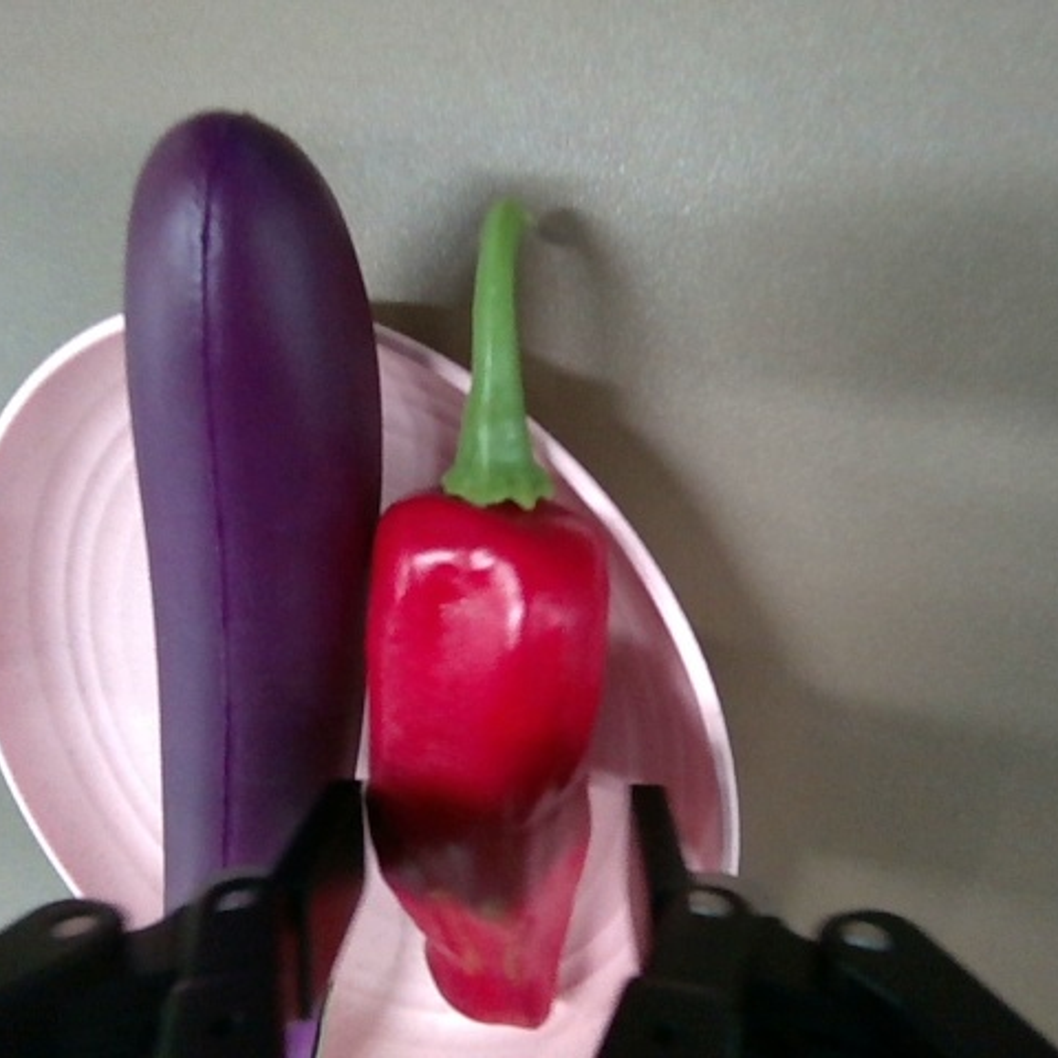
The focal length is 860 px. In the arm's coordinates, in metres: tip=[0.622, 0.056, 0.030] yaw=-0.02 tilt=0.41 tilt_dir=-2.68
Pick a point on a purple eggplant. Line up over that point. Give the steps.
Purple eggplant: at (254, 510)
Going straight down, the gripper lands at: (493, 861)
Error right in the image ≈ -0.022 m
Error up in the image ≈ 0.075 m
Image right, in the arm's axes = (cos(yaw), sin(yaw)) = (cos(-0.02), sin(-0.02)) = (1.000, -0.020)
Image up, in the arm's axes = (-sin(yaw), cos(yaw)) = (0.020, 1.000)
Move = error right × image right + error up × image up = -0.022 × (1.000, -0.020) + 0.075 × (0.020, 1.000) = (-0.020, 0.075) m
Goal = tip + move = (0.622, 0.056) + (-0.020, 0.075) = (0.602, 0.131) m
Distance to move = √((-0.020)² + 0.075²) = 0.078 m
Lined up already (within 0.02 m)? 0.078 ≥ 0.02, so no
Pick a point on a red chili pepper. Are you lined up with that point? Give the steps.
Red chili pepper: at (490, 642)
Going straight down, the gripper lands at: (493, 861)
Error right in the image ≈ 0.010 m
Error up in the image ≈ 0.054 m
Image right, in the arm's axes = (cos(yaw), sin(yaw)) = (cos(-0.02), sin(-0.02)) = (1.000, -0.020)
Image up, in the arm's axes = (-sin(yaw), cos(yaw)) = (0.020, 1.000)
Move = error right × image right + error up × image up = 0.010 × (1.000, -0.020) + 0.054 × (0.020, 1.000) = (0.011, 0.054) m
Goal = tip + move = (0.622, 0.056) + (0.011, 0.054) = (0.633, 0.110) m
Distance to move = √(0.011² + 0.054²) = 0.055 m
Lined up (within 0.02 m)? 0.055 ≥ 0.02, so no
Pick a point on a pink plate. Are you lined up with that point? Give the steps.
Pink plate: at (42, 594)
Going straight down, the gripper lands at: (493, 861)
Error right in the image ≈ -0.134 m
Error up in the image ≈ 0.034 m
Image right, in the arm's axes = (cos(yaw), sin(yaw)) = (cos(-0.02), sin(-0.02)) = (1.000, -0.020)
Image up, in the arm's axes = (-sin(yaw), cos(yaw)) = (0.020, 1.000)
Move = error right × image right + error up × image up = -0.134 × (1.000, -0.020) + 0.034 × (0.020, 1.000) = (-0.133, 0.037) m
Goal = tip + move = (0.622, 0.056) + (-0.133, 0.037) = (0.489, 0.093) m
Distance to move = √((-0.133)² + 0.037²) = 0.138 m
Lined up (within 0.02 m)? 0.138 ≥ 0.02, so no
